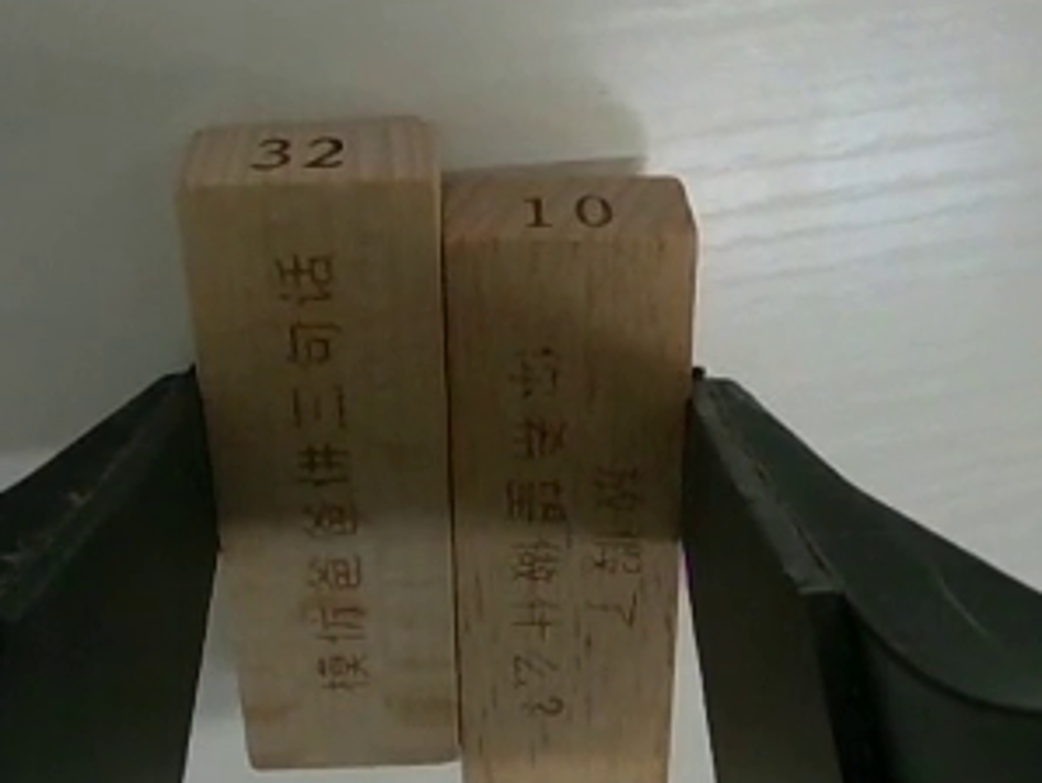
Input: Moving sideways at a steady speed, the pale block at pixel x=312, y=225 would exit the picture slowest by heading which way, right or left?
Output: right
Input: Is the pale block at pixel x=312, y=225 neither right of the centre nor in the exact middle of the photo?
Output: yes
